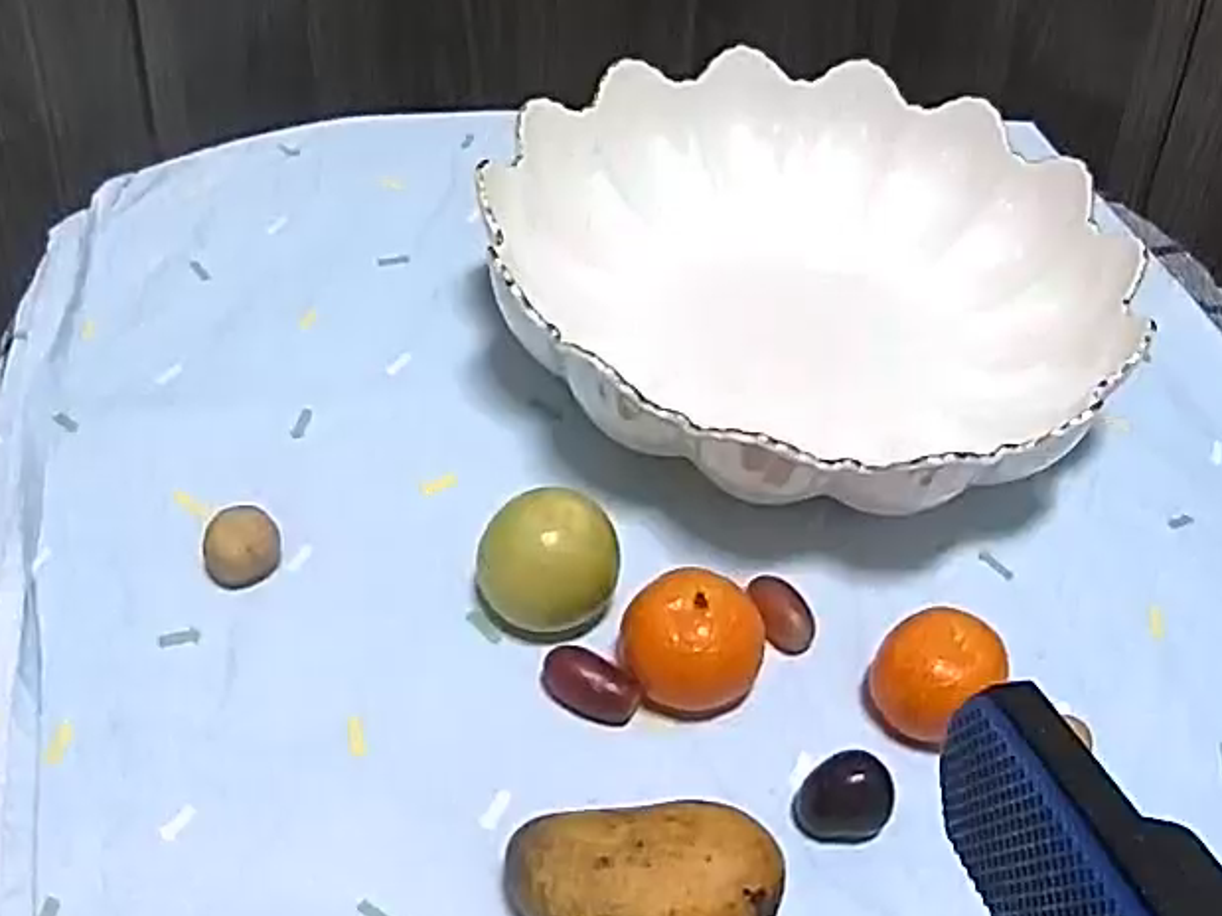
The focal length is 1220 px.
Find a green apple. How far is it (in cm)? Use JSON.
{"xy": [551, 557], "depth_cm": 37.9}
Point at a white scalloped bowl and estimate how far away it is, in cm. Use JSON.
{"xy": [814, 291], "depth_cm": 53.1}
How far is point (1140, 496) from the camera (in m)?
0.430
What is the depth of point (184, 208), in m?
0.589
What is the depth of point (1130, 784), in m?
0.332
